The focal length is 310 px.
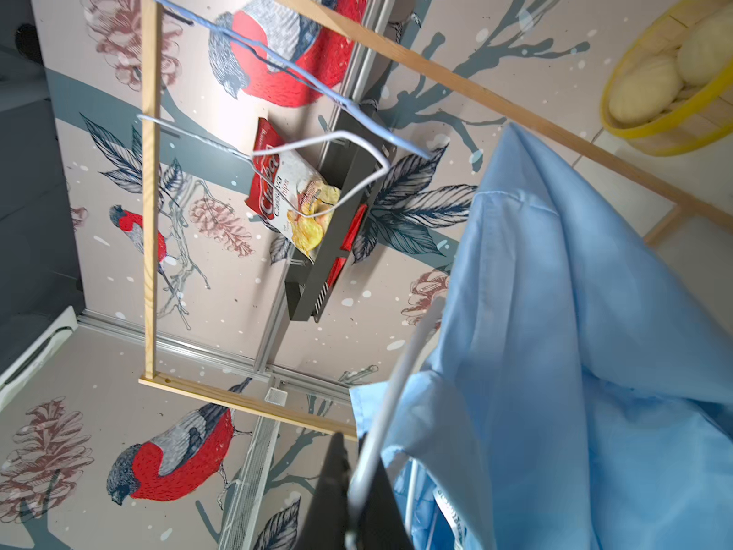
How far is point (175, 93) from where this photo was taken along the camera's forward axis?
54.8 centimetres

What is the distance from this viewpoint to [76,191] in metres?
0.653

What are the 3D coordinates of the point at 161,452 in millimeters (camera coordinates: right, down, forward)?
(-523, 419, 755)

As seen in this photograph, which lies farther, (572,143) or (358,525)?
(572,143)

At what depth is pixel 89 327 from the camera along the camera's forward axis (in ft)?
2.815

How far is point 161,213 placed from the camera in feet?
2.278

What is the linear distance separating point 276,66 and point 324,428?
2.108 ft

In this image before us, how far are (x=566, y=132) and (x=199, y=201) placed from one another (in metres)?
0.682

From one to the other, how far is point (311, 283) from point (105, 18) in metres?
0.535

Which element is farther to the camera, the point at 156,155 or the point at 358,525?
the point at 156,155

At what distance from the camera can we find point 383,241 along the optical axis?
743mm

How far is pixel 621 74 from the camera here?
44.5 centimetres

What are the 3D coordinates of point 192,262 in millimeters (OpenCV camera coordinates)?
(-456, -30, 777)

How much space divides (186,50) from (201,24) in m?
0.059

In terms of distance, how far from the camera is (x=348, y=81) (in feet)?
1.593

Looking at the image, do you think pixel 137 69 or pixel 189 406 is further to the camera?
pixel 189 406

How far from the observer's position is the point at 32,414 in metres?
0.690
